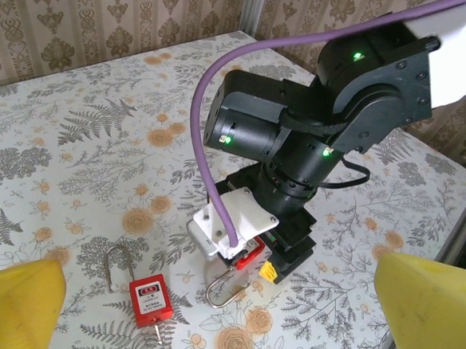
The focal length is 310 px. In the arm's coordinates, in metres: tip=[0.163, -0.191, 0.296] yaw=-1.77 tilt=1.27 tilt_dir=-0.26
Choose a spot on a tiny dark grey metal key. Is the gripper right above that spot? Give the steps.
Tiny dark grey metal key: at (159, 334)
Going straight down, the gripper lands: below the picture
Offset right in the picture: about -0.015 m
Offset up in the picture: about 0.066 m
Picture right, in the arm's axes = (cos(yaw), sin(yaw)) = (cos(-1.77), sin(-1.77)) = (-0.198, -0.980)
Picture up, in the arm's axes = (-sin(yaw), cos(yaw)) = (0.980, -0.198)
Move = offset right * picture right + offset up * picture up = -0.015 * (-0.198, -0.980) + 0.066 * (0.980, -0.198) = (0.068, 0.002) m
Target = tip + move = (0.163, -0.191) + (0.068, 0.002) = (0.231, -0.189) m
Distance to move = sqrt(0.068^2 + 0.002^2) = 0.068 m
Lined up (within 0.02 m)? 0.068 >= 0.02, so no
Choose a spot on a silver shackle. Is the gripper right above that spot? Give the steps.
Silver shackle: at (129, 260)
Going straight down, the gripper lands: below the picture
Offset right in the picture: about -0.061 m
Offset up in the picture: about 0.146 m
Picture right, in the arm's axes = (cos(yaw), sin(yaw)) = (cos(-1.77), sin(-1.77)) = (-0.198, -0.980)
Picture up, in the arm's axes = (-sin(yaw), cos(yaw)) = (0.980, -0.198)
Move = offset right * picture right + offset up * picture up = -0.061 * (-0.198, -0.980) + 0.146 * (0.980, -0.198) = (0.155, 0.031) m
Target = tip + move = (0.163, -0.191) + (0.155, 0.031) = (0.318, -0.160) m
Distance to move = sqrt(0.155^2 + 0.031^2) = 0.158 m
Lined up (within 0.02 m)? 0.158 >= 0.02, so no
